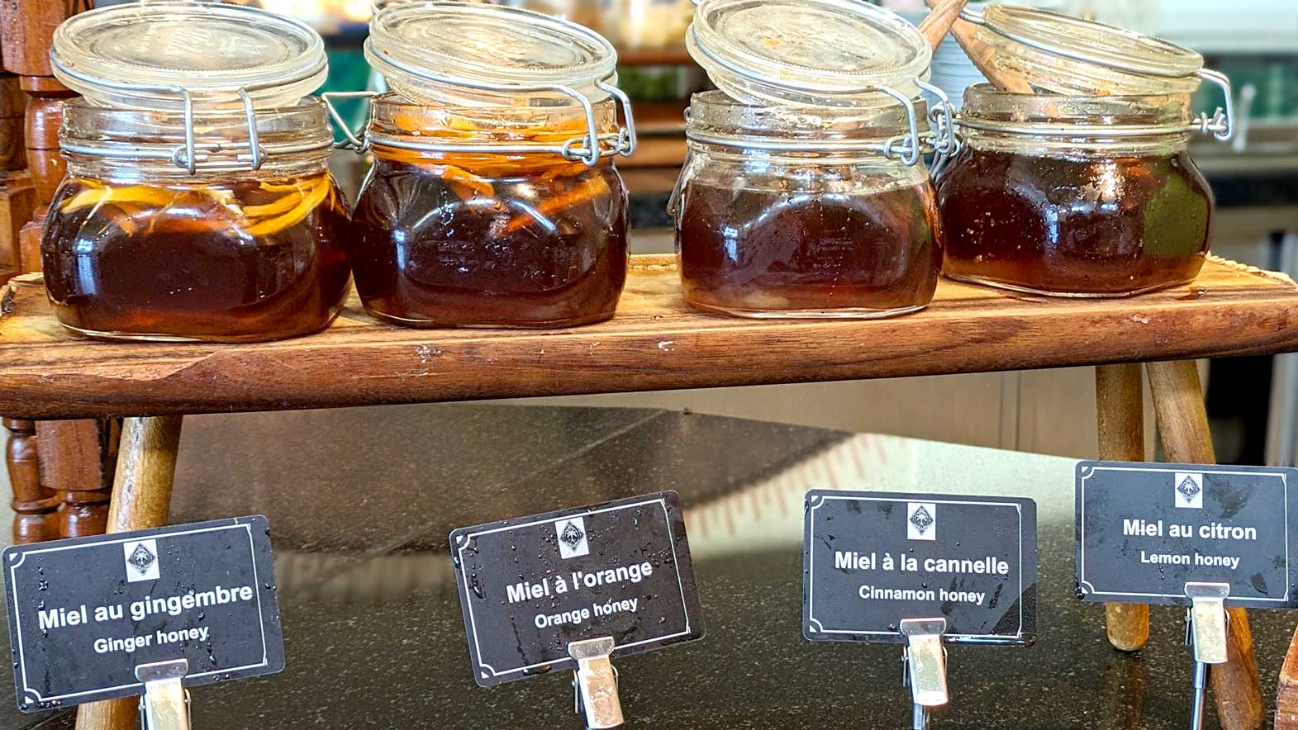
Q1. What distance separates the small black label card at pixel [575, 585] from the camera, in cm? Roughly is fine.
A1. approx. 70cm

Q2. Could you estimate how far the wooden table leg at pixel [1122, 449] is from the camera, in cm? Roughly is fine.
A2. approx. 84cm

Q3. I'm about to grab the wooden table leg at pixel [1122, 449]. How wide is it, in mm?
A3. approx. 17mm

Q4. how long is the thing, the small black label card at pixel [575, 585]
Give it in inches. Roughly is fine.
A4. approx. 3in

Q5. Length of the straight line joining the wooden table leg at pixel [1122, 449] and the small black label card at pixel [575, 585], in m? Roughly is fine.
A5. approx. 0.27m

